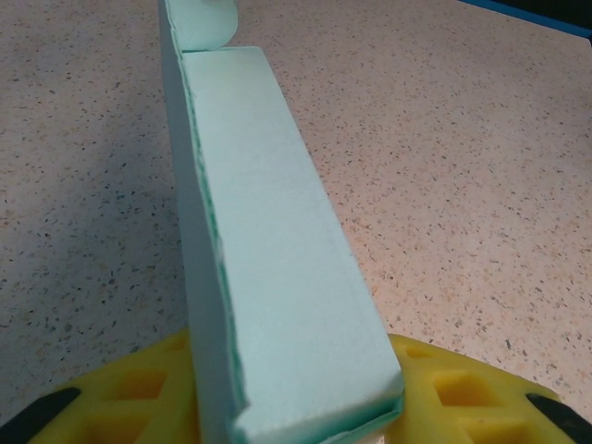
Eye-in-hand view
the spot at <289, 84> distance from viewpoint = 0.320m.
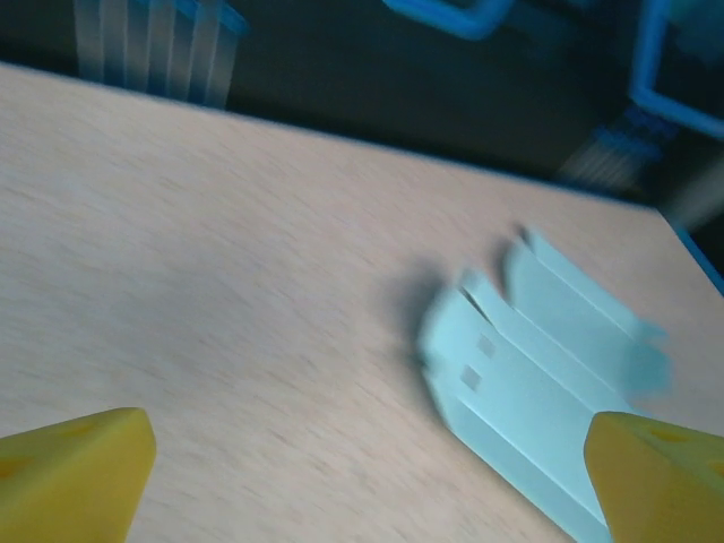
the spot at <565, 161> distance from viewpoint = 0.644m.
